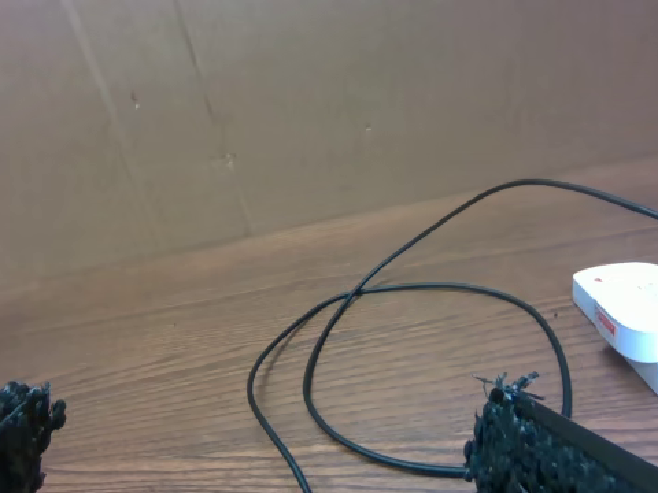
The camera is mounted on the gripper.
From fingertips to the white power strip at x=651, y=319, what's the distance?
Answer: about 11.1 in
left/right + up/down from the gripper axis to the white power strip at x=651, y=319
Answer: right: 8.9 in, down: 3.1 in
